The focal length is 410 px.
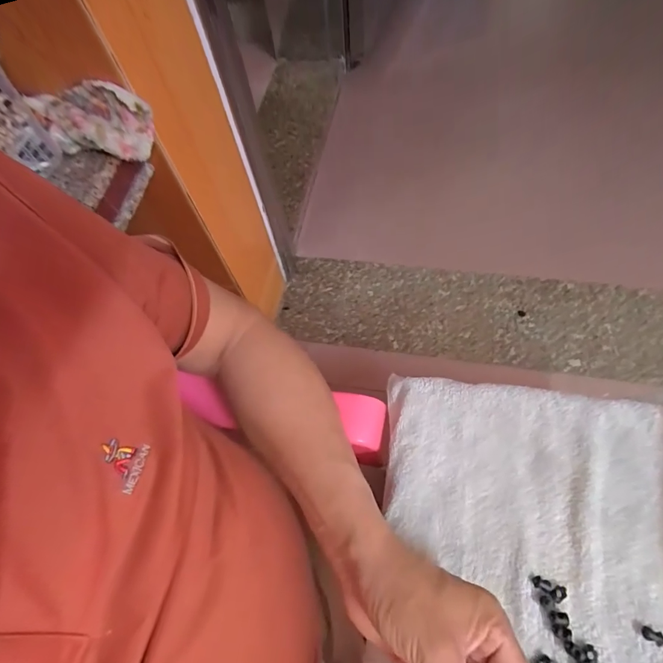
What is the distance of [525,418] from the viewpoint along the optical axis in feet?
1.23

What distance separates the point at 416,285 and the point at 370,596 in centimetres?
84.1

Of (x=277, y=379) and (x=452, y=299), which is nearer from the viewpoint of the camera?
(x=277, y=379)

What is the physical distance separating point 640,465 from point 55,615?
42.3 centimetres

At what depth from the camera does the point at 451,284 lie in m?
1.04

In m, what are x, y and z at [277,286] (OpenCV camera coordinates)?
(-0.131, -0.109, 0.998)

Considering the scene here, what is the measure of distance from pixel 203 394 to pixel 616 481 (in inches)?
15.09

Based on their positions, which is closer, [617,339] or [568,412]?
[568,412]

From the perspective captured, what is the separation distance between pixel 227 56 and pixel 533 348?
821mm

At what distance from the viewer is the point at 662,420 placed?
0.36 metres

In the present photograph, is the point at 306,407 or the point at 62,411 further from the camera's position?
the point at 306,407

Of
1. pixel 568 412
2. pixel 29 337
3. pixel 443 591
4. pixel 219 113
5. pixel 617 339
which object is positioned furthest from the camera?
pixel 617 339

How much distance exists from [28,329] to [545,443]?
0.39 metres

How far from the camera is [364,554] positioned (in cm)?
27.3

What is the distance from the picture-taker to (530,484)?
0.35 metres

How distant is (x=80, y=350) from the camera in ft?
0.73

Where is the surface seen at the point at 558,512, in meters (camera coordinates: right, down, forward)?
(0.186, 0.149, 0.337)

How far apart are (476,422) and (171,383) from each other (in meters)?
0.27

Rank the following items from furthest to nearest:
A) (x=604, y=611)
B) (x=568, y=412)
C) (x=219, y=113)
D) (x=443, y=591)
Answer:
(x=219, y=113) > (x=568, y=412) > (x=604, y=611) > (x=443, y=591)

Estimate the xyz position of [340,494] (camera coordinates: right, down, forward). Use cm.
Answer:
(0.6, 12.0, 30.1)

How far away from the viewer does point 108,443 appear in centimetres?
22.5

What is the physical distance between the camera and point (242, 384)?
1.180ft

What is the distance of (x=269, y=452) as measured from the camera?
34.4 cm
